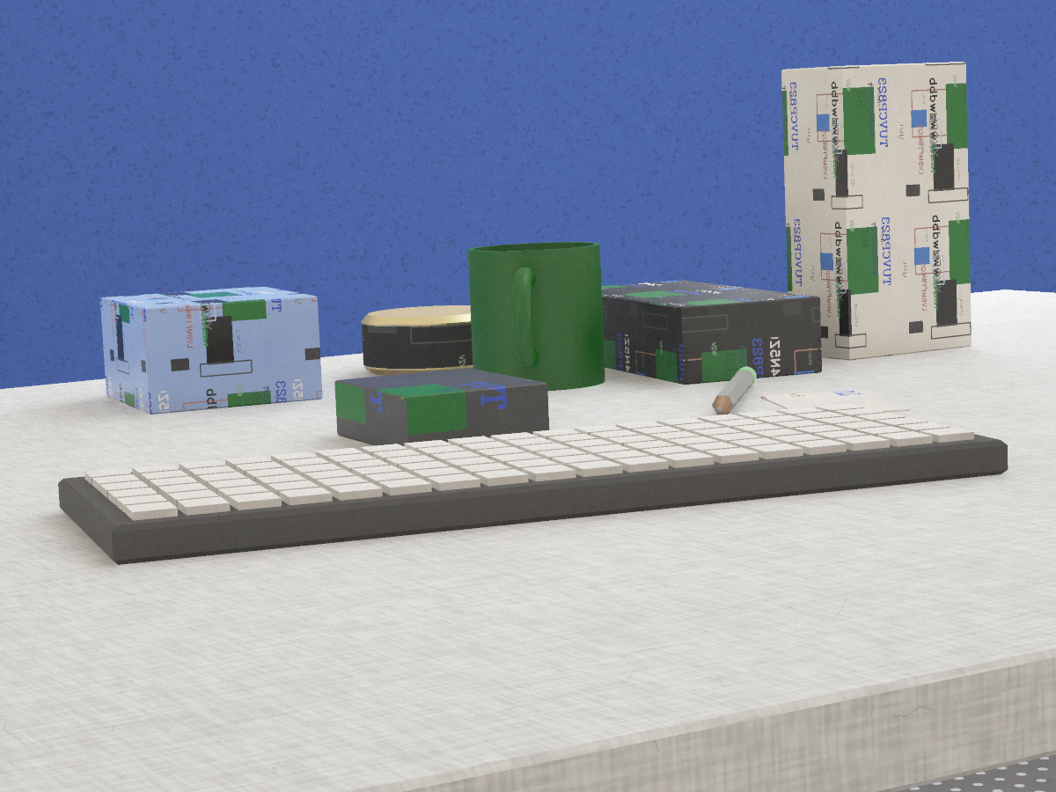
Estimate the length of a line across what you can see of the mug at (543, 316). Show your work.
True size ≈ 7.2 cm
Endpoints: (471, 319), (602, 314)
Size in pixels = √((602 − 471)² + (319 − 314)²) = 131 px
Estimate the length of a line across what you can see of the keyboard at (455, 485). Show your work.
True size ≈ 36.5 cm
Endpoints: (73, 520), (991, 437)
Size in pixels = √((991 − 73)² + (520 − 437)²) = 922 px
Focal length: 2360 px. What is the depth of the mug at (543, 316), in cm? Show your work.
Depth = focal length × true size ÷ size in pixels = 2360 × 7.2 ÷ 131 = 129.7 cm
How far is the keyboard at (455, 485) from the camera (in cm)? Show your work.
Depth = focal length × true size ÷ size in pixels = 2360 × 36.5 ÷ 922 = 93.4 cm
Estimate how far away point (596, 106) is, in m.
4.921
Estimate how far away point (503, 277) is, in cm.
128.9
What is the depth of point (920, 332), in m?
1.404
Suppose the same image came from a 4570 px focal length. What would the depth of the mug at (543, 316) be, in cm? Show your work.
Depth = focal length × true size ÷ size in pixels = 4570 × 7.2 ÷ 131 = 251.2 cm
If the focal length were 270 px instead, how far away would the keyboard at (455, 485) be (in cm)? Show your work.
Depth = focal length × true size ÷ size in pixels = 270 × 36.5 ÷ 922 = 10.7 cm
